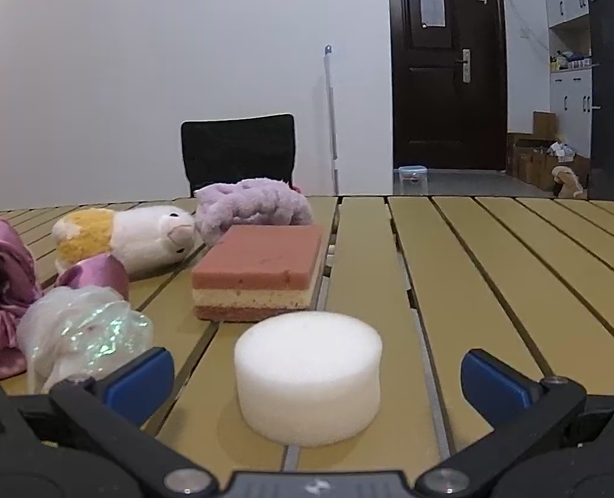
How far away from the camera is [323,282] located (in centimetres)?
31.2

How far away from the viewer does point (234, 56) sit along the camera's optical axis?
5.334 feet

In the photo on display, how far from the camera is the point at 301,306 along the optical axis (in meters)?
0.245

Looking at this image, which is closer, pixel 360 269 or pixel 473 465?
pixel 473 465

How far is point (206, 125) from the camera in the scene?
1290 mm

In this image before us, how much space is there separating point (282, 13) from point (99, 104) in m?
0.890

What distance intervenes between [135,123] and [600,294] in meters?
1.849

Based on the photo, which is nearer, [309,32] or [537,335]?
[537,335]

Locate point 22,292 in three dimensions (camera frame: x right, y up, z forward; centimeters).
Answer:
(-14.6, -2.2, 19.1)

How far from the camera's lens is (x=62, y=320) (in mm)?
158

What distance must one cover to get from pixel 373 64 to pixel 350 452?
166.0cm

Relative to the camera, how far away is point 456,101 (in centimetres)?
365.3

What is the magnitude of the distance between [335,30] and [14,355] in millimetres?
1665

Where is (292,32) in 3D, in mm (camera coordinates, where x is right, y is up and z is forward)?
(-63, 848, 1578)

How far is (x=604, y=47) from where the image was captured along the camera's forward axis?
2.067 meters

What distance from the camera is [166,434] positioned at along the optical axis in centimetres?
16.3

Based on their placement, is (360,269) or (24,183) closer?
(360,269)

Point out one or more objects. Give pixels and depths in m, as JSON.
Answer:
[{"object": "plastic bag", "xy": [82, 342], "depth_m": 0.155}]
